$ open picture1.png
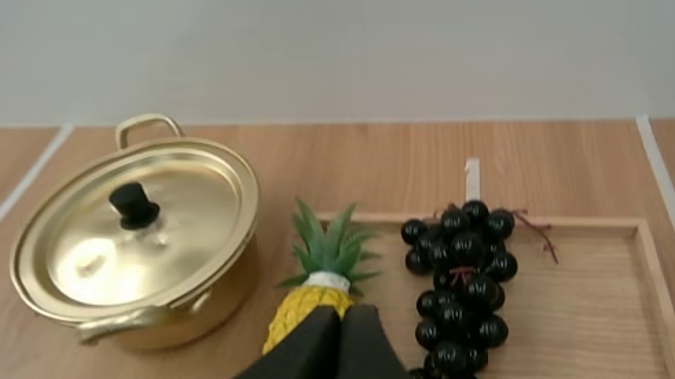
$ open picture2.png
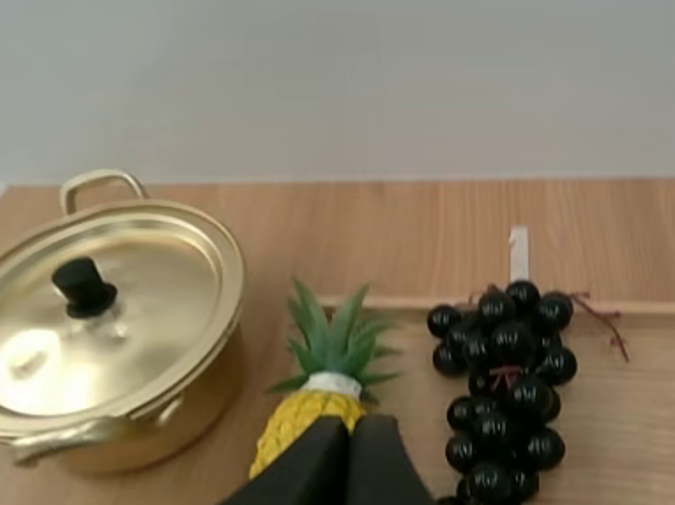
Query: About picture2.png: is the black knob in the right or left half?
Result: left
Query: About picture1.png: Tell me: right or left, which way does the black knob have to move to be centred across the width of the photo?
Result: right
